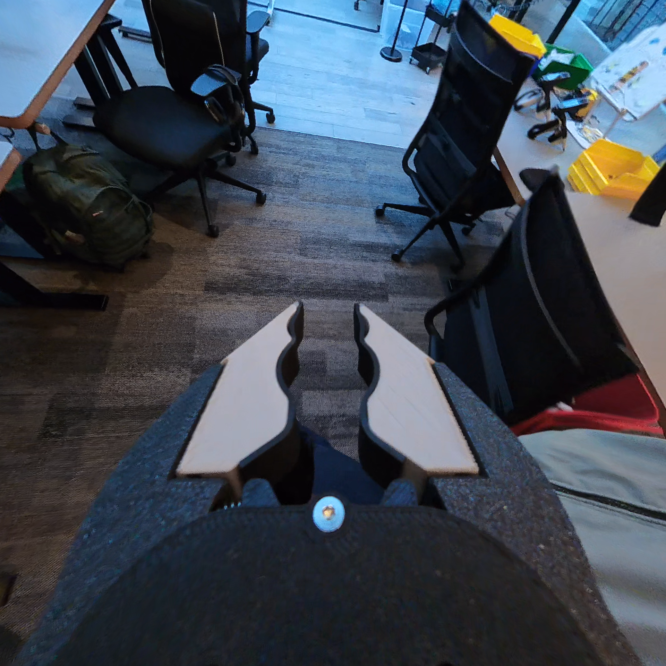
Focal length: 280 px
Question: How do point column 219, row 11 and point column 424, row 55 compare, which is closer to the camera?
Answer: Point column 219, row 11.

Question: Please tell me the depth of point column 413, row 26 as seen from the camera. Report lengths in meters.
Answer: 3.0 meters.

Question: Depth-wise, which is further back, point column 243, row 279 or point column 411, row 129?
Answer: Point column 411, row 129.

Question: At what distance from the camera does point column 537, row 48 appear? Report lengths in meters.
Answer: 1.5 meters.

Question: Tell me how far it is between point column 413, row 26 and point column 284, row 612. Report lengths in meters.
Answer: 4.5 meters.

Question: What is the Euclidean distance between point column 424, row 55 and point column 219, row 11? Report lengths in meters.
Answer: 2.8 meters.

Question: how far is it point column 537, row 48 to point column 411, row 129
Report lengths in meters.
Answer: 1.1 meters.

Question: For this image, is point column 284, row 612 less than 0.02 meters away from the camera?
Answer: Nope.

